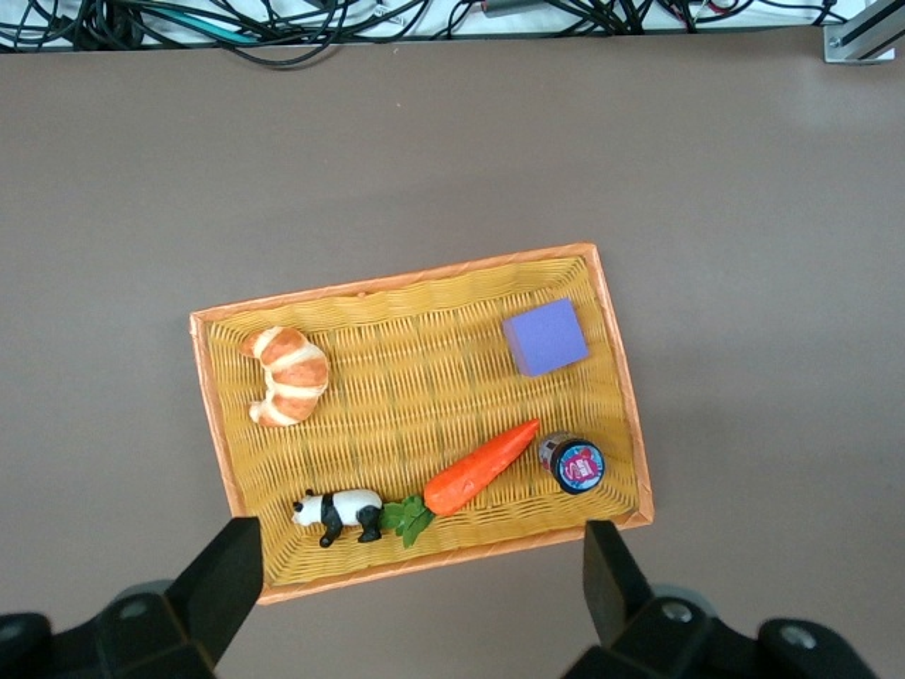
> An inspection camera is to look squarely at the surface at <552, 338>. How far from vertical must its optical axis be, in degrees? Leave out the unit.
1
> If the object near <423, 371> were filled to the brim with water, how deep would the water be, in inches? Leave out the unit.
2.4
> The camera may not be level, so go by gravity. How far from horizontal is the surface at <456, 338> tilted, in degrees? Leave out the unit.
0
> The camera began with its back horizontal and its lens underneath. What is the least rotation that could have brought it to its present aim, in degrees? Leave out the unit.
3
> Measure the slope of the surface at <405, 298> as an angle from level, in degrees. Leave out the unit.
64
